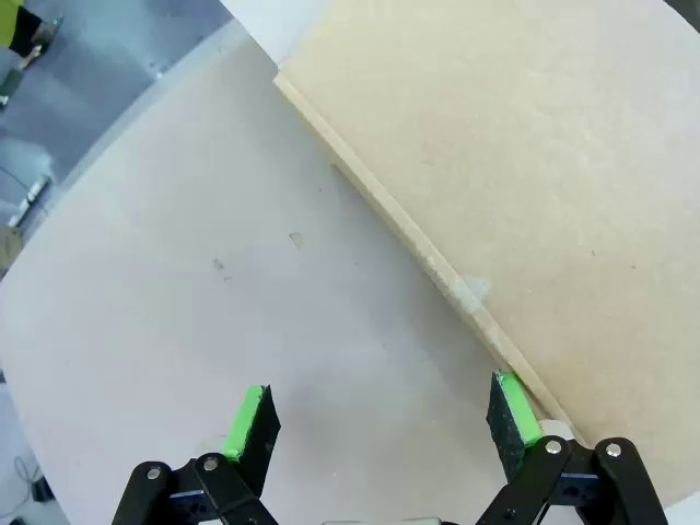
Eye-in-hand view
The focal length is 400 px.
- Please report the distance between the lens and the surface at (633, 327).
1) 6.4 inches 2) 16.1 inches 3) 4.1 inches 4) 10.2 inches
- 3
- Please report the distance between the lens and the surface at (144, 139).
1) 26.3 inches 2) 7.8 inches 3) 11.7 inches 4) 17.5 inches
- 3
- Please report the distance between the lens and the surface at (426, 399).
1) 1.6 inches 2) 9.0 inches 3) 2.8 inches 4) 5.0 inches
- 2
